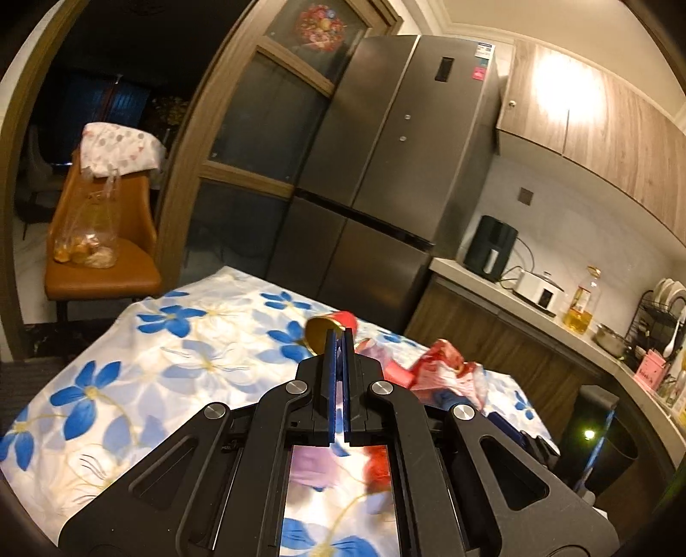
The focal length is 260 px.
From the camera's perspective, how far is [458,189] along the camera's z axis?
89.1cm

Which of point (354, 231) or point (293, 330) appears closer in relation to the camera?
point (293, 330)

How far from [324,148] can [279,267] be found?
2.055 feet

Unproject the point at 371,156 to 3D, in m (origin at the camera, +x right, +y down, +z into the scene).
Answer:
(0.128, -0.476, 0.987)

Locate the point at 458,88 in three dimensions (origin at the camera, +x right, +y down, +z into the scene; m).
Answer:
(0.463, -0.725, 0.758)

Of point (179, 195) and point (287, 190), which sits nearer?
point (179, 195)

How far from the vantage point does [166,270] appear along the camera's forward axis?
0.910m

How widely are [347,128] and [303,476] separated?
1202 millimetres

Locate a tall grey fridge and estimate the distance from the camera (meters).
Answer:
(386, 172), 0.954 meters

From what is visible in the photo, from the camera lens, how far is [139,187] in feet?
2.542

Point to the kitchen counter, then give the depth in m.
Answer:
[475,279], 0.897 m

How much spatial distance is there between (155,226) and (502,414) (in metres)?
1.213

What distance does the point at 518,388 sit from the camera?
49.9 centimetres

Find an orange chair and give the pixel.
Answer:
(106,281)

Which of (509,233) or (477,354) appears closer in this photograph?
(477,354)

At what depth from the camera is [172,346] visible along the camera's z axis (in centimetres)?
24.5

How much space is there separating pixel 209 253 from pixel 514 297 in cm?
145.7

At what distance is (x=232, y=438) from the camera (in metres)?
0.062

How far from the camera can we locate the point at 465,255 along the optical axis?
1293 millimetres

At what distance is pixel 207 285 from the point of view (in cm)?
45.2
